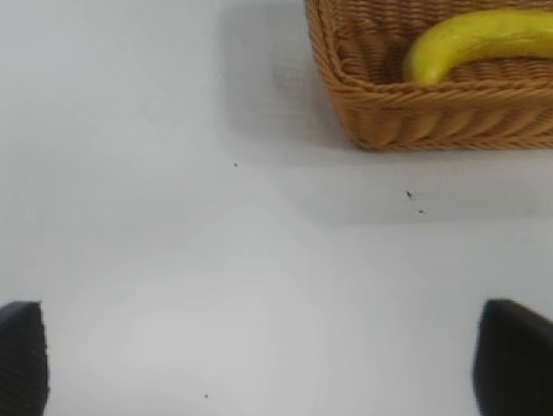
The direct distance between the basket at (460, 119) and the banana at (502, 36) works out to 11.4 cm.
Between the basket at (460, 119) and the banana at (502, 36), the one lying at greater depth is the banana.
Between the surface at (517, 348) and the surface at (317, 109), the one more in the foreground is the surface at (517, 348).
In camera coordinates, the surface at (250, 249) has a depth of 43.0 cm.
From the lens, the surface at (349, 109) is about 42.3 cm away.
